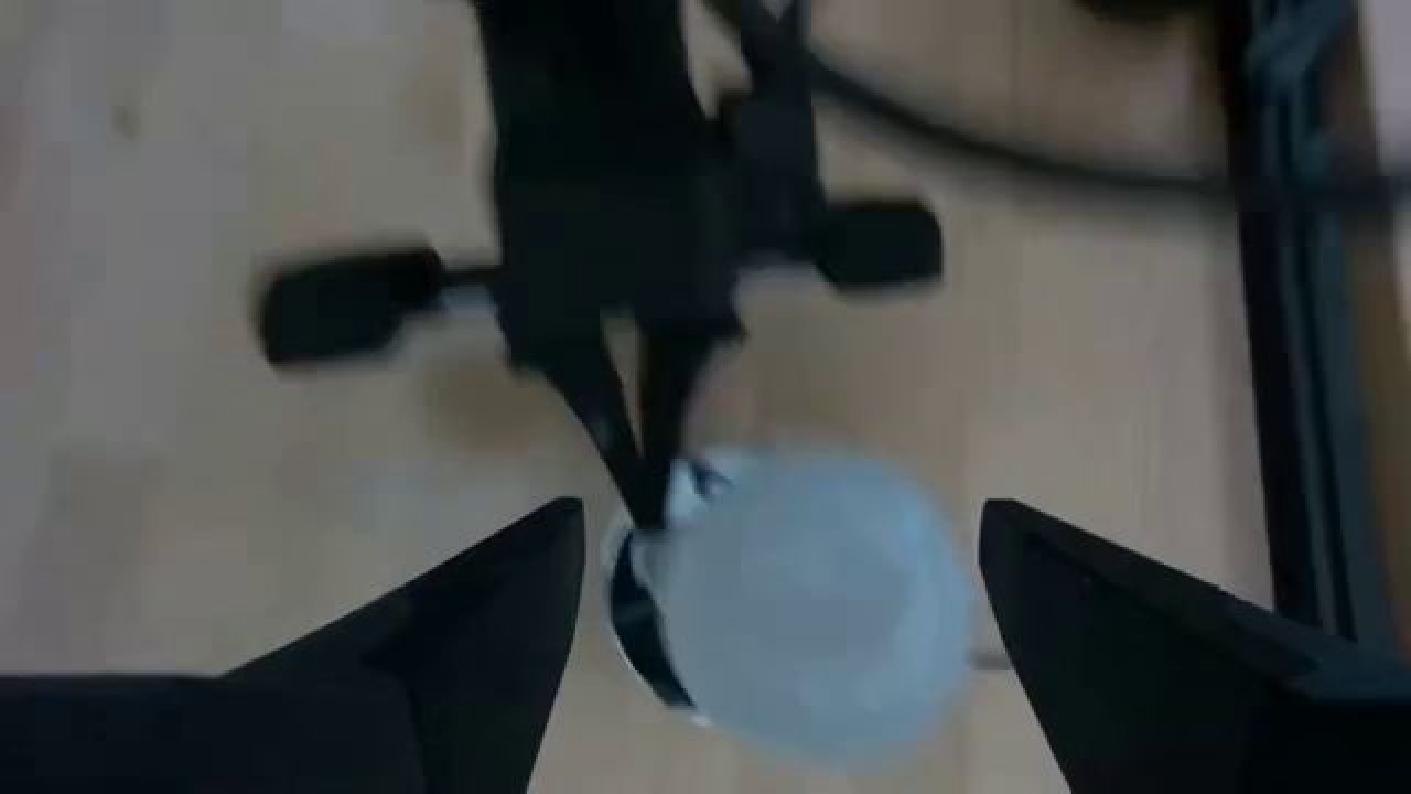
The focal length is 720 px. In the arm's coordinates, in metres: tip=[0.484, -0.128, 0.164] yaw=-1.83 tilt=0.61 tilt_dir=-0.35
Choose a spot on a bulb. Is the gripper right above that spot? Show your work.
Bulb: at (805, 607)
Where the gripper would land: (746, 539)
Gap right in the picture: about 0.012 m
Gap up in the picture: about -0.014 m
Picture right, in the arm's axes = (cos(yaw), sin(yaw)) = (cos(-1.83), sin(-1.83)) = (-0.256, -0.967)
Picture up, in the arm's axes = (-sin(yaw), cos(yaw)) = (0.967, -0.256)
Move = gap right * picture right + gap up * picture up = 0.012 * (-0.256, -0.967) + (-0.014) * (0.967, -0.256) = (-0.017, -0.008) m
Goal = tip + move = (0.484, -0.128) + (-0.017, -0.008) = (0.467, -0.136) m
Length of the move = sqrt((-0.017)^2 + (-0.008)^2) = 0.019 m
Lined up (within 0.02 m)? 0.019 < 0.02, so yes
